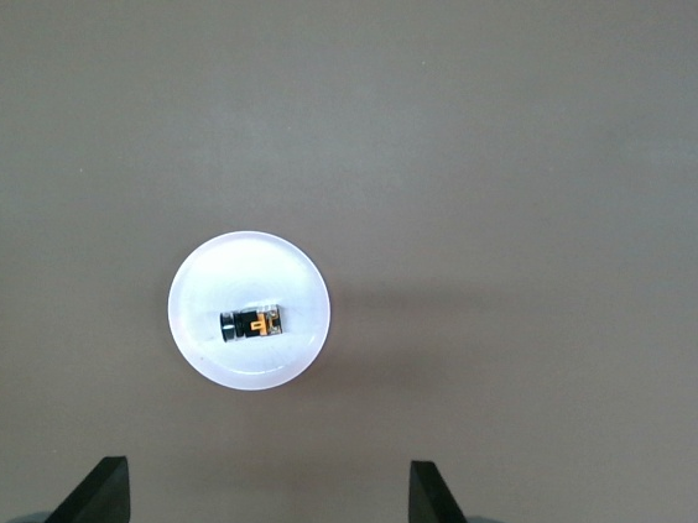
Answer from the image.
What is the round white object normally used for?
Serving

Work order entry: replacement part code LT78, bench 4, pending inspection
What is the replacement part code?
LT78

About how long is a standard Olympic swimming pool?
50 metres

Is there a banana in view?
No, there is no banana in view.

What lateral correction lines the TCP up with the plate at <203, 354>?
left: 10.6 cm

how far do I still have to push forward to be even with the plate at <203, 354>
about 40.2 cm

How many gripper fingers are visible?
Two gripper fingers are visible.

